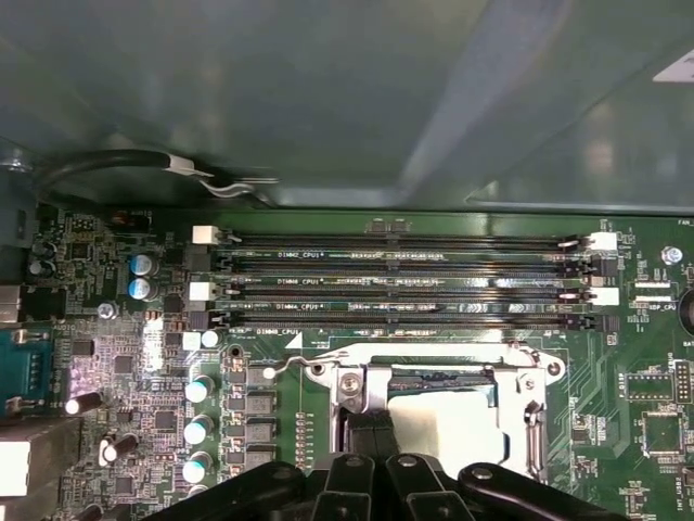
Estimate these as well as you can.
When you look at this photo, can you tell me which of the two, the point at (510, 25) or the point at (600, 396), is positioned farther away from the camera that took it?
The point at (600, 396) is the farther one.
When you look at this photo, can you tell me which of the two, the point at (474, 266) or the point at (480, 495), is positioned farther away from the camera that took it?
The point at (474, 266) is the farther one.
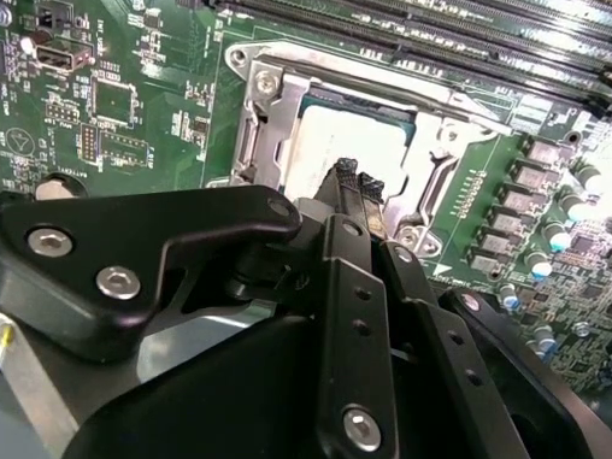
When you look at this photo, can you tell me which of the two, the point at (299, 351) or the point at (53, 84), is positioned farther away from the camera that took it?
The point at (53, 84) is the farther one.
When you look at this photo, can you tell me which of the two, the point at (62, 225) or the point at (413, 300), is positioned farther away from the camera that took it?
The point at (413, 300) is the farther one.
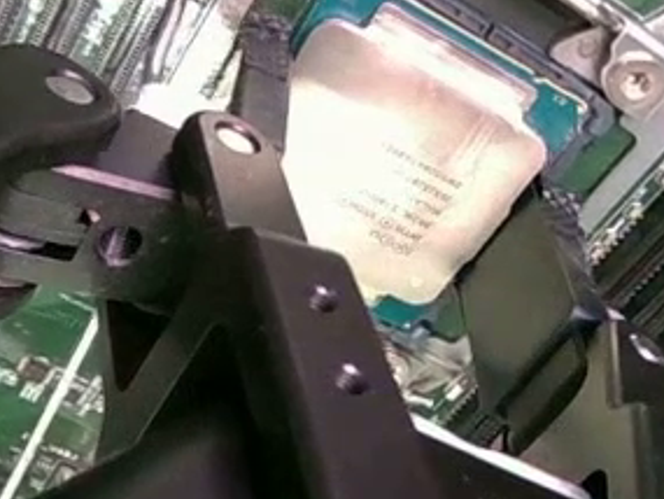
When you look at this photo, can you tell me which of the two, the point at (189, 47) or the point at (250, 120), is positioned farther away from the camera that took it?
The point at (189, 47) is the farther one.
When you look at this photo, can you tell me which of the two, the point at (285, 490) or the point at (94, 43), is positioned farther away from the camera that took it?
The point at (94, 43) is the farther one.
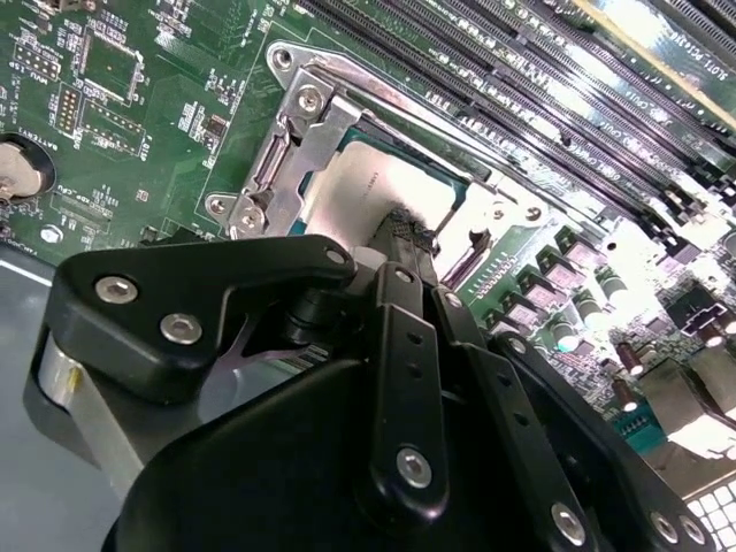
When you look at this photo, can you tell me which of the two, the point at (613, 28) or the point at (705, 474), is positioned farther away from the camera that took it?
The point at (705, 474) is the farther one.
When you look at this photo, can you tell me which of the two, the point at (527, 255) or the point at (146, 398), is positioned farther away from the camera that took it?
The point at (527, 255) is the farther one.
